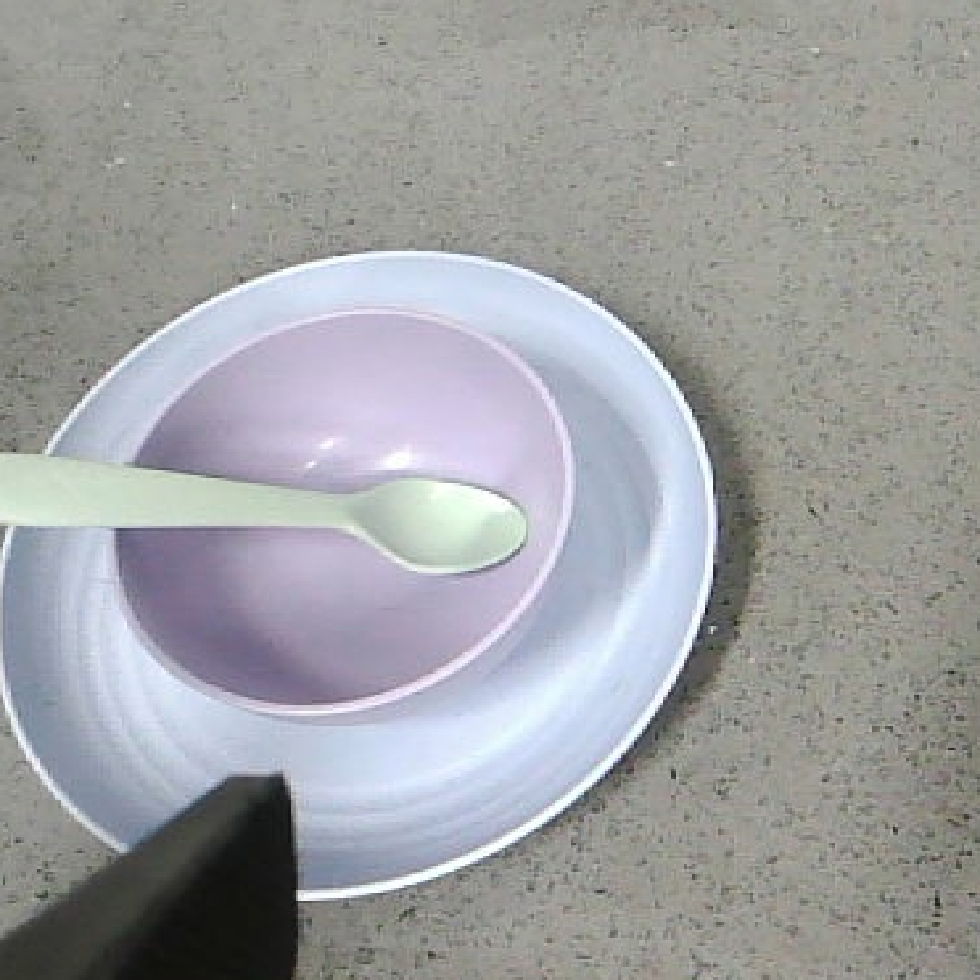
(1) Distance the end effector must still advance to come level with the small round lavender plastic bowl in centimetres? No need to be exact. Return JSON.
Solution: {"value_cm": 27}
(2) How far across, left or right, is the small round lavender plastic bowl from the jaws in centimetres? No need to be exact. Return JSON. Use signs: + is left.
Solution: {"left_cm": 11}
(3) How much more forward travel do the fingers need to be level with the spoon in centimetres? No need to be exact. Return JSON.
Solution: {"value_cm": 28}
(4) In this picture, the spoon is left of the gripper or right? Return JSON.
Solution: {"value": "left"}
